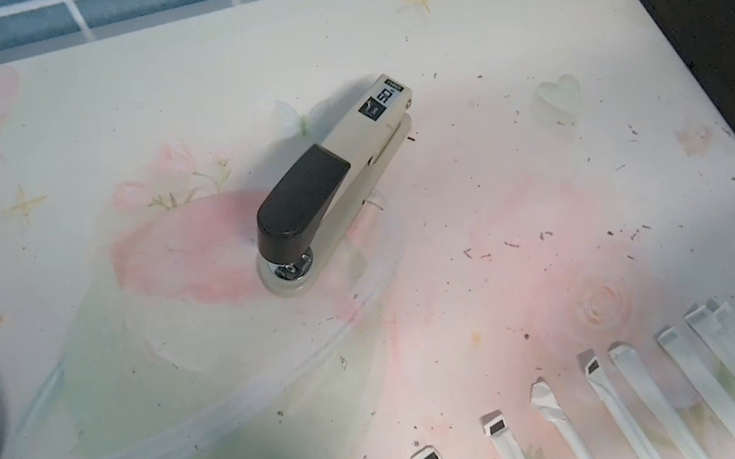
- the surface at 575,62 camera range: 37.5 cm.
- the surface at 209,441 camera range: 24.2 cm.
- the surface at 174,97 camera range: 34.2 cm.
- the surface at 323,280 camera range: 28.7 cm.
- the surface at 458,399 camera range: 25.9 cm.
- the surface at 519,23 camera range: 39.0 cm.
